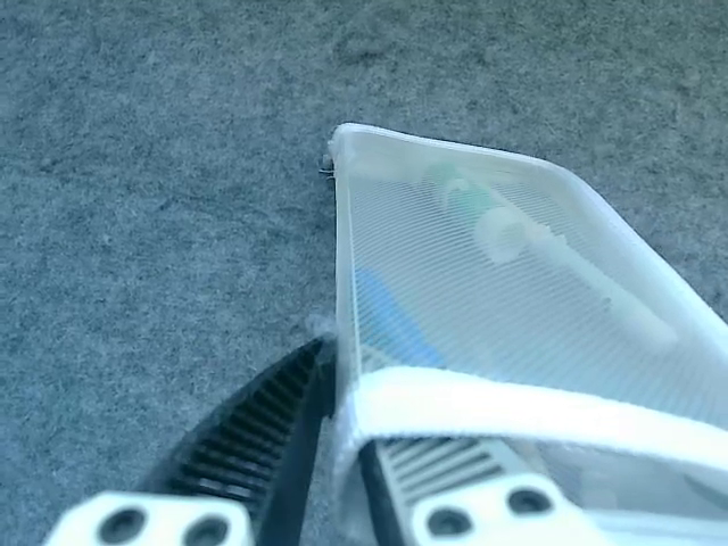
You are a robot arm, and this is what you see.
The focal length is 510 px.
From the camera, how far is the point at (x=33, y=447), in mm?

About 257 millimetres.

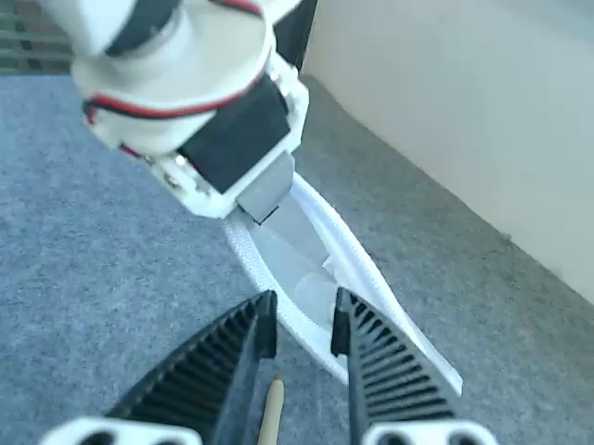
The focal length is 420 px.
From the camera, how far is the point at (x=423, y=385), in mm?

About 87 millimetres.

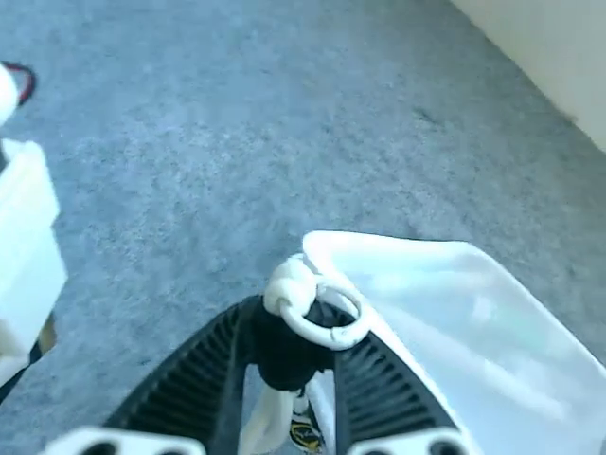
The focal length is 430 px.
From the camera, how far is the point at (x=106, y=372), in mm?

About 201 millimetres.

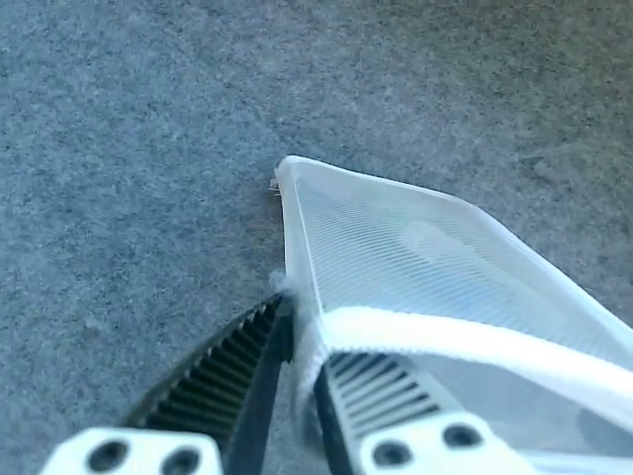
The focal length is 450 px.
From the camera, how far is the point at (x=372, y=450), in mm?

About 69 millimetres.

